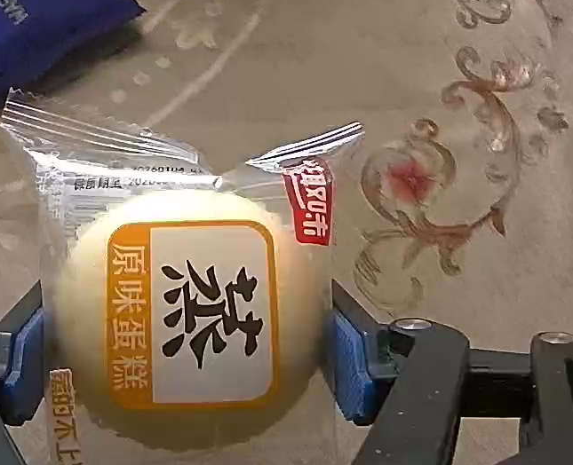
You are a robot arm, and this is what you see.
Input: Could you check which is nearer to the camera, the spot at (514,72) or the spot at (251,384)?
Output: the spot at (251,384)
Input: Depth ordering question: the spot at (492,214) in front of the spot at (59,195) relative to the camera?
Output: no
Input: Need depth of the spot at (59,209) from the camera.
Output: 0.117 m
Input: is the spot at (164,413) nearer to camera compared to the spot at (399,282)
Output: yes
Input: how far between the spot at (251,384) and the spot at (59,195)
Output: 0.050 m
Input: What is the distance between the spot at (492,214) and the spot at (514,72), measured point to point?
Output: 0.061 m
